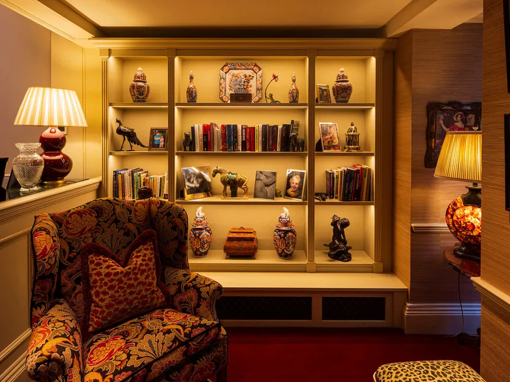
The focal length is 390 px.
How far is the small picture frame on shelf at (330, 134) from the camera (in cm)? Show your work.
Endpoints: (327, 122), (331, 150)
Actual size ≈ 24.4 cm
Size in the image = √((331 − 327)² + (150 − 122)²) = 28 px
Distance from the camera = focal length × actual size ÷ size in the image = 390 × 24.4 ÷ 28 = 339.9 cm
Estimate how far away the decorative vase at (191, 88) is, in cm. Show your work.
Endpoints: (191, 71), (191, 102)
Actual size ≈ 26.5 cm
Size in the image = 102 − 71 = 31 px
Distance from the camera = focal length × actual size ÷ size in the image = 390 × 26.5 ÷ 31 = 333.4 cm
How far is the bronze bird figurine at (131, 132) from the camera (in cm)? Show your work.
Endpoints: (120, 120), (120, 150)
Actual size ≈ 25.6 cm
Size in the image = 150 − 120 = 30 px
Distance from the camera = focal length × actual size ÷ size in the image = 390 × 25.6 ÷ 30 = 332.8 cm
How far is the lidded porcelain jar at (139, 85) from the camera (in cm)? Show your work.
Endpoints: (139, 67), (139, 102)
Actual size ≈ 29.5 cm
Size in the image = 102 − 67 = 35 px
Distance from the camera = focal length × actual size ÷ size in the image = 390 × 29.5 ÷ 35 = 328.7 cm
